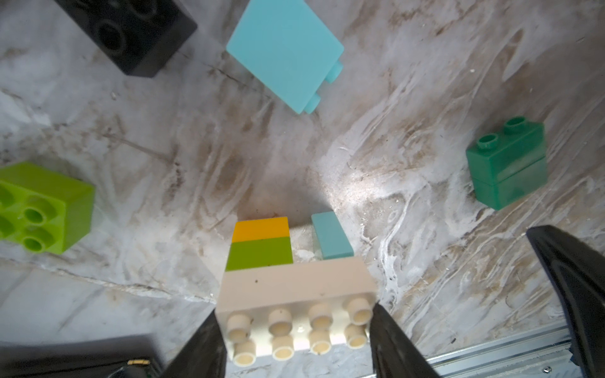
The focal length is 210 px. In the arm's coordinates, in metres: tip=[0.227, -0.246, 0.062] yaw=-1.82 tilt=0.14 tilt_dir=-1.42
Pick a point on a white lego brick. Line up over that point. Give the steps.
White lego brick: at (295, 288)
Where the gripper would land: (299, 316)
Error right in the picture ≈ -0.002 m
Error up in the picture ≈ 0.018 m
Picture right, in the arm's axes = (cos(yaw), sin(yaw)) = (cos(-1.82), sin(-1.82)) = (-0.247, -0.969)
Picture up, in the arm's axes = (-sin(yaw), cos(yaw)) = (0.969, -0.247)
Move = error right × picture right + error up × picture up = -0.002 × (-0.247, -0.969) + 0.018 × (0.969, -0.247) = (0.018, -0.003) m
Target = tip + move = (0.227, -0.246) + (0.018, -0.003) = (0.245, -0.249) m
Length of the move = √(0.018² + (-0.003)²) = 0.018 m
Lined up to begin with (within 0.02 m)? 0.018 < 0.02, so yes
